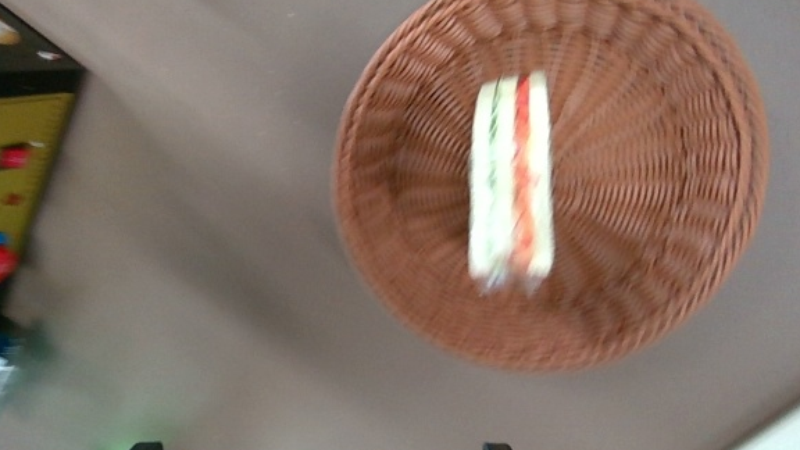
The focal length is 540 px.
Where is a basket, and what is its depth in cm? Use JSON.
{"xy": [659, 117], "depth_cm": 38.8}
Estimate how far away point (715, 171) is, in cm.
36.7
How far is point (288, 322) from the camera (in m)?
0.547
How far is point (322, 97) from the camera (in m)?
0.454
